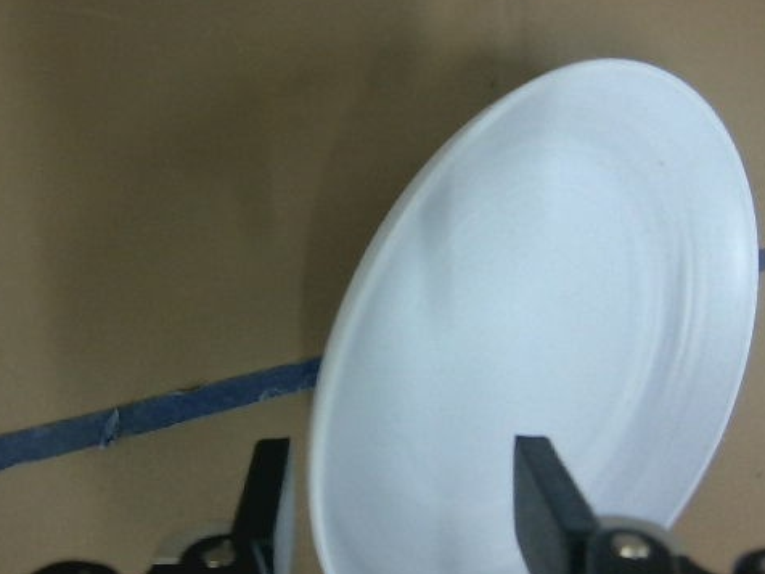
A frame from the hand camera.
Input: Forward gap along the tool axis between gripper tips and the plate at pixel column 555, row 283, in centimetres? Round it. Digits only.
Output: 12
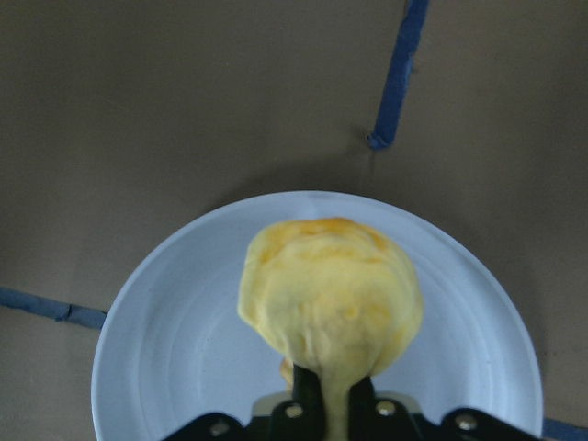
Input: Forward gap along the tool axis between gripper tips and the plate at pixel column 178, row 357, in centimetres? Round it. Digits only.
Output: 5
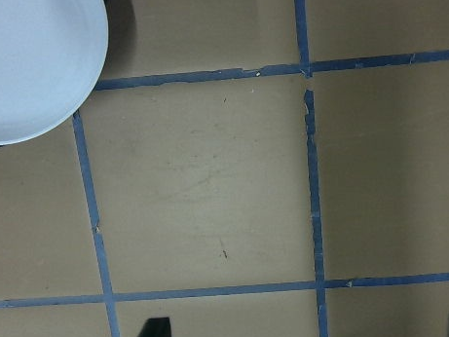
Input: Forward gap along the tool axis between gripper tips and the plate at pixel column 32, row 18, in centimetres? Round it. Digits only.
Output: 29
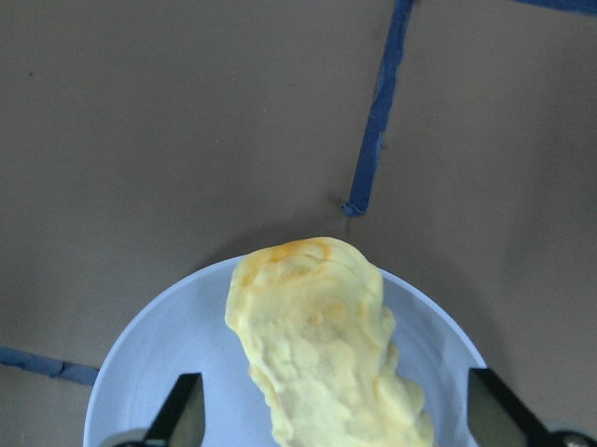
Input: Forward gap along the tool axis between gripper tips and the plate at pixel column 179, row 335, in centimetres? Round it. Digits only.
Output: 6
